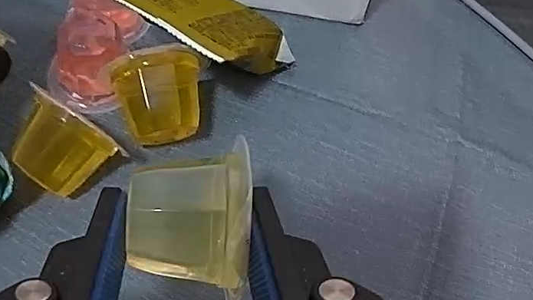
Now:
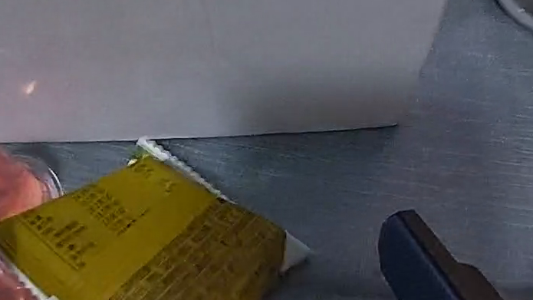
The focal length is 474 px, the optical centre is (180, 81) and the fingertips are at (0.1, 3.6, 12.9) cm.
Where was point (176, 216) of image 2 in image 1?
[226, 7]
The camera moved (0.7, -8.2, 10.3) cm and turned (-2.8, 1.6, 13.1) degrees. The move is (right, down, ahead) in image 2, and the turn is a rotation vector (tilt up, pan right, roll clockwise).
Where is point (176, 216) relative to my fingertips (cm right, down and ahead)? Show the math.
Same point in image 1: (226, 7)
Lens distortion: small
With the camera's turn undone = (226, 7) rotated by (2.8, -1.6, -13.1) degrees = (192, -24)
Disparity in y = -24 − 216 = -240 px
Pixels from centre = -24 − 81 = -105 px
Depth = (focal length × move down − pixels from centre × move ahead) ÷ disparity = (474 × (-8.2) − (-105) × 10.3) ÷ (-240) = (-3886.8 − (-1081.5)) ÷ (-240) = -2805.3 ÷ (-240) = 11.7 cm
Right of the camera = (x − centre x) × depth ÷ focal length = (176 − 180) × 11.7 ÷ 474 = -0.1 cm
Down from the camera = (y − centre y) × depth ÷ focal length = (216 − 81) × 11.7 ÷ 474 = 3.3 cm
Offset = (right, down, depth) − fingertips = (-0.1, 3.3, 11.7) − (0.1, 3.6, 12.9) = (-0.2, -0.3, -1.2) cm
If I closed now, would that point be between the fingertips? yes
